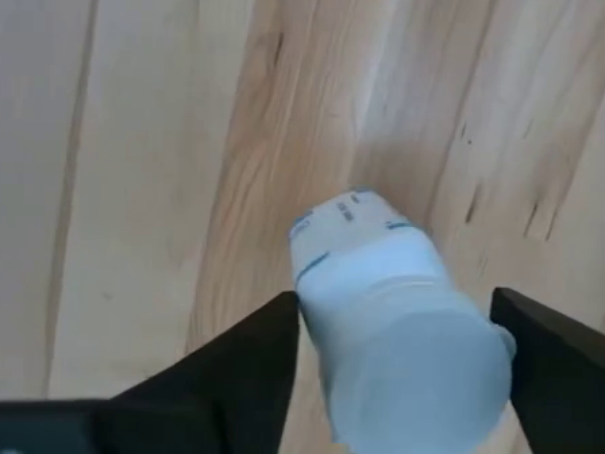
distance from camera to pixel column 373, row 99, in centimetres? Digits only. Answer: 15.1
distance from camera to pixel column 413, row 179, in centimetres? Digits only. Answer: 15.9
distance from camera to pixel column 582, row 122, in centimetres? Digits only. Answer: 15.8
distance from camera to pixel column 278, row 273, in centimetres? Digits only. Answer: 16.4
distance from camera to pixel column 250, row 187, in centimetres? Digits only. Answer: 15.5
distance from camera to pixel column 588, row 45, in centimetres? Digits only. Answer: 15.1
